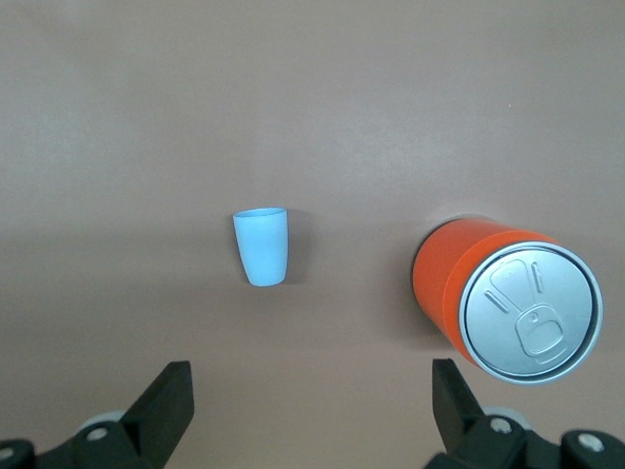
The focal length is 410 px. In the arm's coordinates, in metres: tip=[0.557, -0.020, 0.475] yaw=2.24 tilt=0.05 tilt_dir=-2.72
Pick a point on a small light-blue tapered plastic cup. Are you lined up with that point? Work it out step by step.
Small light-blue tapered plastic cup: pixel (260, 229)
Going straight down, the gripper lands at: (326, 234)
Error right in the image ≈ -0.092 m
Error up in the image ≈ 0.016 m
Image right, in the arm's axes = (cos(yaw), sin(yaw)) = (cos(2.24), sin(2.24)) = (-0.620, 0.784)
Image up, in the arm's axes = (-sin(yaw), cos(yaw)) = (-0.784, -0.620)
Move = error right × image right + error up × image up = -0.092 × (-0.620, 0.784) + 0.016 × (-0.784, -0.620) = (0.044, -0.082) m
Goal = tip + move = (0.557, -0.020) + (0.044, -0.082) = (0.601, -0.102) m
Length of the move = √(0.044² + (-0.082)²) = 0.093 m
Lined up (within 0.02 m)? 0.093 ≥ 0.02, so no
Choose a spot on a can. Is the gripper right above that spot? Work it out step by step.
Can: pixel (513, 299)
Going straight down, the gripper lands at: (326, 234)
Error right in the image ≈ 0.208 m
Error up in the image ≈ -0.054 m
Image right, in the arm's axes = (cos(yaw), sin(yaw)) = (cos(2.24), sin(2.24)) = (-0.620, 0.784)
Image up, in the arm's axes = (-sin(yaw), cos(yaw)) = (-0.784, -0.620)
Move = error right × image right + error up × image up = 0.208 × (-0.620, 0.784) + (-0.054) × (-0.784, -0.620) = (-0.087, 0.197) m
Goal = tip + move = (0.557, -0.020) + (-0.087, 0.197) = (0.470, 0.177) m
Length of the move = √((-0.087)² + 0.197²) = 0.215 m
Lined up (within 0.02 m)? 0.215 ≥ 0.02, so no
